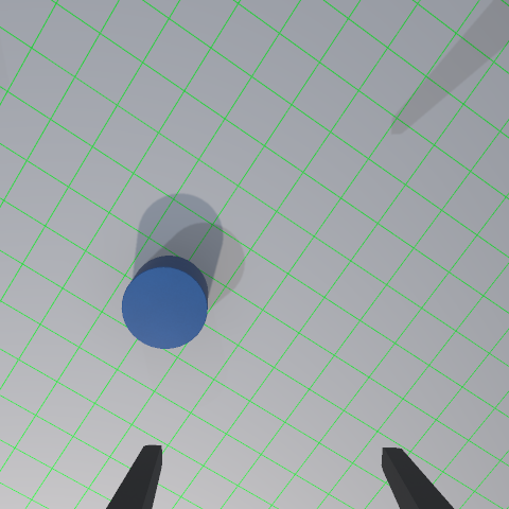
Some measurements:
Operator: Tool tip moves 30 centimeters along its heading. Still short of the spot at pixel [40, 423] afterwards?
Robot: no
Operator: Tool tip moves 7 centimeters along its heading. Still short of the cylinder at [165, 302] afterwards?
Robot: yes
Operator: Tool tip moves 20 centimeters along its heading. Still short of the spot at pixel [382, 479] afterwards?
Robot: no
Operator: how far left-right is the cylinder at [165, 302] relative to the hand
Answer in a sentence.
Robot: I need to move sideways to line up with the cylinder at [165, 302], and the move is 4.8 centimeters left.
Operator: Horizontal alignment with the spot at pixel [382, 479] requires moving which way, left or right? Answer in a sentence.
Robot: With the gripper as reference, the spot at pixel [382, 479] sits to the right.
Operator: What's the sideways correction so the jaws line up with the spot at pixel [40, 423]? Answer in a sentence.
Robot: Lining my fingers up with the spot at pixel [40, 423] takes a sideways move of 13.2 centimeters left.
